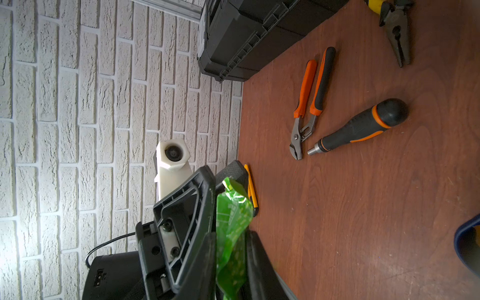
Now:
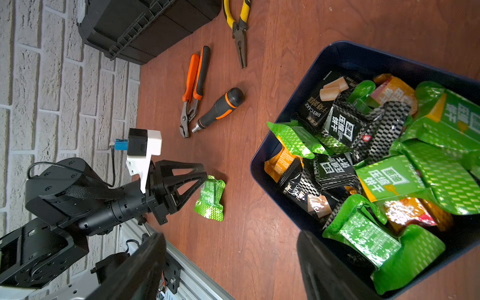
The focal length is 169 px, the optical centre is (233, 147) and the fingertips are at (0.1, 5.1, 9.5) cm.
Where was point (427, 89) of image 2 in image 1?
out of view
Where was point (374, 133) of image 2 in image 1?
out of view
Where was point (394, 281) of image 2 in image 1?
out of view
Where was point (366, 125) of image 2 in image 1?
out of view
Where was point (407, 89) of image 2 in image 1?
out of view
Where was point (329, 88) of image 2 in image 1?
out of view
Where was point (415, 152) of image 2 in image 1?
out of view
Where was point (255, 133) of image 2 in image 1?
[437, 169]
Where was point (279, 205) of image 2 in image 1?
out of view
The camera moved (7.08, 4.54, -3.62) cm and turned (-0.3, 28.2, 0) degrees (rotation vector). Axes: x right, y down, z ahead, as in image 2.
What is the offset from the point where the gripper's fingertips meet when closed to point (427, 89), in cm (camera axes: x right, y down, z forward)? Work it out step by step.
Match in image 1: out of view, so can't triangulate
Depth by eye ≈ 15.7 cm
Right of the camera ≈ 18.2 cm
Down from the camera ≈ -5.1 cm
From the fingertips = (right, down, depth) - fingertips = (18.2, -5.1, 15.7) - (0.1, 5.1, 9.5) = (18.1, -10.2, 6.2) cm
Would closing now pinch that exact spot? no
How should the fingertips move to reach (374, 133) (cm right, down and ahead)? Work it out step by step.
Match in image 1: out of view, so can't triangulate
Depth by eye ≈ 16.9 cm
Right of the camera = (x - centre x) * depth / focal length = (374 - 233) * 16.9 / 169 = 14.1 cm
Down from the camera = (y - centre y) * depth / focal length = (133 - 147) * 16.9 / 169 = -1.4 cm
From the fingertips = (right, down, depth) - fingertips = (14.1, -1.4, 16.9) - (0.1, 5.1, 9.5) = (14.0, -6.5, 7.4) cm
Would closing now pinch that exact spot? no
